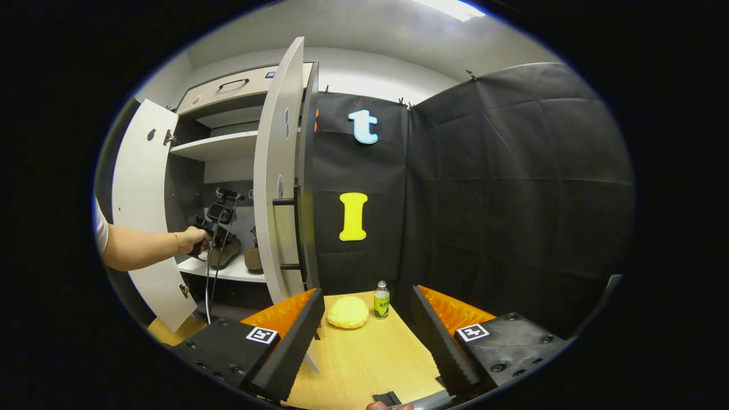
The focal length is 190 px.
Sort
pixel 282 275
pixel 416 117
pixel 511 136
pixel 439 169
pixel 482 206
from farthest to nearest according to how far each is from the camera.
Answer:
pixel 416 117 → pixel 439 169 → pixel 482 206 → pixel 511 136 → pixel 282 275

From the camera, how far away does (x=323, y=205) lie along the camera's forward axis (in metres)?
1.075

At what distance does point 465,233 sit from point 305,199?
29.12 inches

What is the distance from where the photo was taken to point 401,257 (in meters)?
1.270

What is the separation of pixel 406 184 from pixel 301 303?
1.217 m

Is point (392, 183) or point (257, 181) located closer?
point (257, 181)

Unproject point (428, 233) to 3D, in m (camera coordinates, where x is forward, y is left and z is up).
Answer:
(1.048, -0.381, -0.167)

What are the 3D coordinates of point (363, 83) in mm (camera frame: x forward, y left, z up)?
(1098, 20, 1104)

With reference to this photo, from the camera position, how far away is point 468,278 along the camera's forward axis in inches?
29.06

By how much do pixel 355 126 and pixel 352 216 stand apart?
0.665 metres

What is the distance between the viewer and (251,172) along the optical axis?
0.634 metres

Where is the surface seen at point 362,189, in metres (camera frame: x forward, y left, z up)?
(1.151, 0.020, 0.141)

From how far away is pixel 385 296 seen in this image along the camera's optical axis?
681 mm

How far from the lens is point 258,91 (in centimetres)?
34.3

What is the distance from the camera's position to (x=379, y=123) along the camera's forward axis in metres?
1.150

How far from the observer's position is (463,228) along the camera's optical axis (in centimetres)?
80.0

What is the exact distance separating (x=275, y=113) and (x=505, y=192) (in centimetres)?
79.0

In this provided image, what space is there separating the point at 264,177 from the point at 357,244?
103.9 centimetres

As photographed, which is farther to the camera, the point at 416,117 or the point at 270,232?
the point at 416,117

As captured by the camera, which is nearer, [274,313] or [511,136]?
[274,313]

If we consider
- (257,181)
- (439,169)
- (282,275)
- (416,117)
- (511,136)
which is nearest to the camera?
(257,181)

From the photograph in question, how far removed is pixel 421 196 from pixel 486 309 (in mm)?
840

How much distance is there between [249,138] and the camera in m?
0.399
